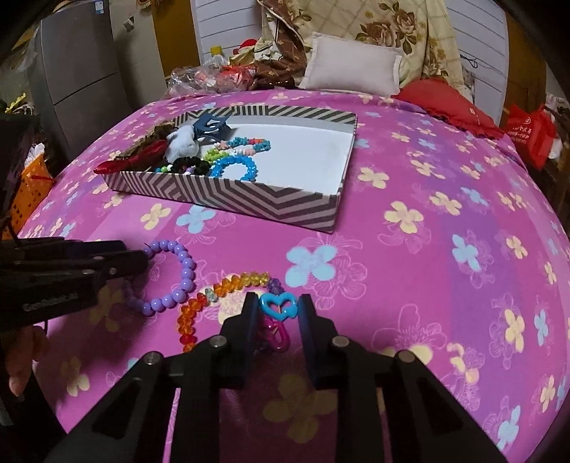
- What distance is there between the striped box at (249, 199) and the blue heart charm at (278, 306), in centimeters? Reply in plain English.
- They're about 8.5 centimeters apart.
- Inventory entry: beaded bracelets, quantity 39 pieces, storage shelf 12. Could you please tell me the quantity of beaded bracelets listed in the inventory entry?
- The entry lists 39 pieces.
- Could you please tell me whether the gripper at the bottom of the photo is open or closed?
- Closed, or nearly so
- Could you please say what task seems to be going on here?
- Beaded jewellery seems to be being picked up from the table, perhaps to be put in the box.
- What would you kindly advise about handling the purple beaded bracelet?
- Lift it gently, without pulling hard
